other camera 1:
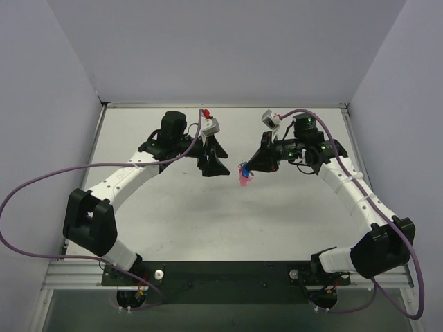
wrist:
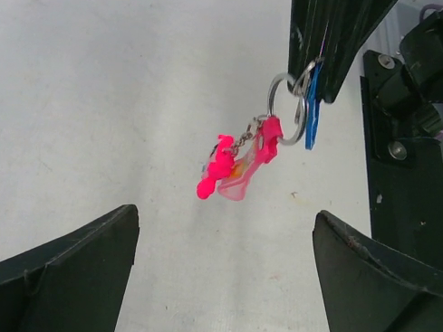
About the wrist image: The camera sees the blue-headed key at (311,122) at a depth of seven inches.
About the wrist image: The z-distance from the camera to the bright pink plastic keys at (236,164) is nine inches.
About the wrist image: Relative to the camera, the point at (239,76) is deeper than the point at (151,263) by five inches.
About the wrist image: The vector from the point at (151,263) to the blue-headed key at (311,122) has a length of nine inches.
